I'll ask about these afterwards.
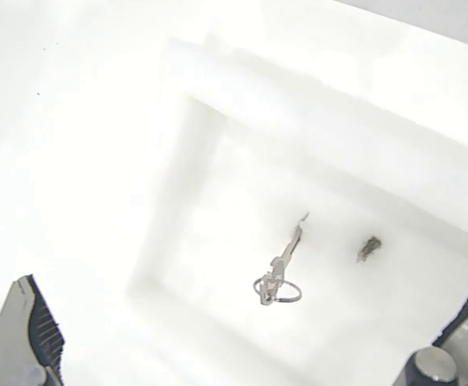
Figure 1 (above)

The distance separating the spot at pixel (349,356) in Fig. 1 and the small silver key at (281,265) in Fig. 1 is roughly 6.2 cm.
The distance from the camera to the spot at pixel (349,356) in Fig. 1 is 19.2 cm.
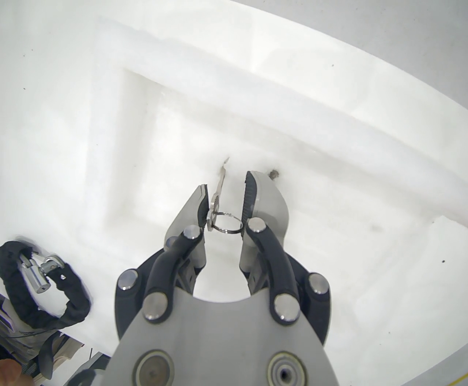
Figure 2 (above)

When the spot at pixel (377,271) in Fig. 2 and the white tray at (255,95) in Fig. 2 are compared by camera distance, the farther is the spot at pixel (377,271) in Fig. 2.
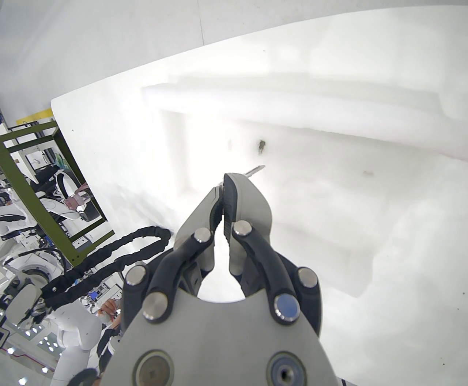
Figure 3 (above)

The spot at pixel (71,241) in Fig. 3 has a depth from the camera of 102.0 cm.
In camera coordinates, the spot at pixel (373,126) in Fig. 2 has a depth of 11.4 cm.
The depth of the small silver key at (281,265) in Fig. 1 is 20.3 cm.
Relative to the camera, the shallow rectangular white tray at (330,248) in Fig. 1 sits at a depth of 19.4 cm.
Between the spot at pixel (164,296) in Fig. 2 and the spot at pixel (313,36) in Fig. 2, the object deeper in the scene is the spot at pixel (313,36) in Fig. 2.
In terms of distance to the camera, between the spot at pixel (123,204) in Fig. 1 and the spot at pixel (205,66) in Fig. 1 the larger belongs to the spot at pixel (123,204) in Fig. 1.
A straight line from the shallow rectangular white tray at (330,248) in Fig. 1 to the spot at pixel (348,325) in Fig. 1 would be 4.3 cm long.
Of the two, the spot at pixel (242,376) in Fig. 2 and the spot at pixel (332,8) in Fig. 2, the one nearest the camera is the spot at pixel (242,376) in Fig. 2.
